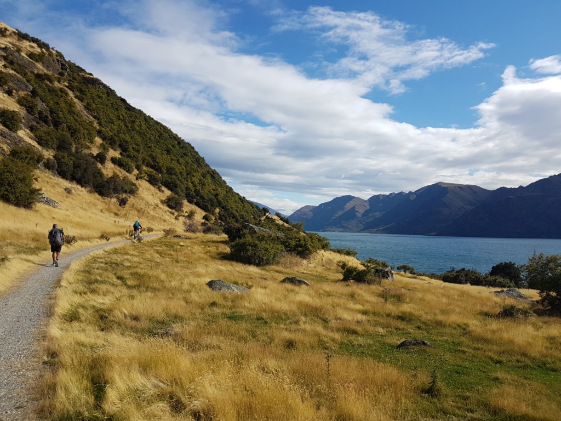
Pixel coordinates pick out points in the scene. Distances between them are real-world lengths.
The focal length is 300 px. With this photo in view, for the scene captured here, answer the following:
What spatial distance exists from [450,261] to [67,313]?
87782mm

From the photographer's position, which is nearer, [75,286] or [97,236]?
[75,286]

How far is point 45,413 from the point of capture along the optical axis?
388 cm

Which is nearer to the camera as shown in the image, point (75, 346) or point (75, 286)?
point (75, 346)

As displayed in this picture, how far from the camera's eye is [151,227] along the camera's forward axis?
134 ft

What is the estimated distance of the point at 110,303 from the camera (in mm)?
9836

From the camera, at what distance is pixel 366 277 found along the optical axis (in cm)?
2334

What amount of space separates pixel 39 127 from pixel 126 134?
2002cm

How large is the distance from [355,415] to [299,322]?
19.7 ft

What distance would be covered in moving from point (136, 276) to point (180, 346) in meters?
9.87

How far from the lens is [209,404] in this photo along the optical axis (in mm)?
4246

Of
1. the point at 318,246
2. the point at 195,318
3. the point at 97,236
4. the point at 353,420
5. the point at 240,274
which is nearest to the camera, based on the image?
the point at 353,420

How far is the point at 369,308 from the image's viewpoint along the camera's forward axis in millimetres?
13203

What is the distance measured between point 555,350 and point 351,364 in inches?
278

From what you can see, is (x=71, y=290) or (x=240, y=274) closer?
(x=71, y=290)

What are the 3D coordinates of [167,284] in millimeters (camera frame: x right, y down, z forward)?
(-5286, 3468, 13859)

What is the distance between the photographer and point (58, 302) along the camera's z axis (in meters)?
8.48

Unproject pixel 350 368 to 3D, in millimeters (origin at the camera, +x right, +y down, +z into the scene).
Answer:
(1459, 3265, 6148)

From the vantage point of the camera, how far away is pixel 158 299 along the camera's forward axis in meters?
11.0

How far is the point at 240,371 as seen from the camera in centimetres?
538

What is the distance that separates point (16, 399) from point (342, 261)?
3170cm

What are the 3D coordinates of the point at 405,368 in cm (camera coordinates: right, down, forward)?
(288, 365, 686)

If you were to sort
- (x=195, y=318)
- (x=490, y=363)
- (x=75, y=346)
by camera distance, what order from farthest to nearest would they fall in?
(x=195, y=318)
(x=490, y=363)
(x=75, y=346)
